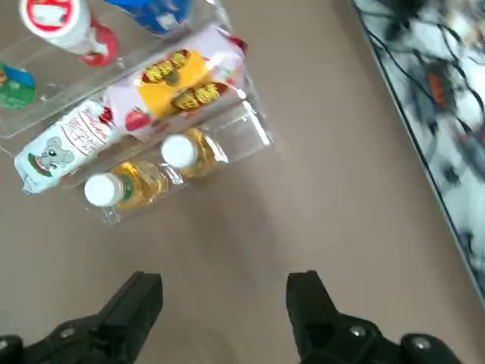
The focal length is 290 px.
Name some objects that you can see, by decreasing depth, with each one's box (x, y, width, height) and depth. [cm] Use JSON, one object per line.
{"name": "clear plastic display rack", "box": [0, 0, 272, 224], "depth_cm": 48.6}
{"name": "yellow bottle white cap", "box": [84, 173, 41, 34], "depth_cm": 34.8}
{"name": "yellow bottle white cap", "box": [161, 134, 38, 35], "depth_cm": 34.1}
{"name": "white snack package", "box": [14, 100, 107, 93], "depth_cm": 33.9}
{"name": "green blue container", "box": [0, 64, 36, 45], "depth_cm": 33.3}
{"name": "pink yellow snack package", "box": [104, 25, 142, 115], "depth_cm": 32.0}
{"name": "white red bottle", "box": [20, 0, 97, 66], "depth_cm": 27.0}

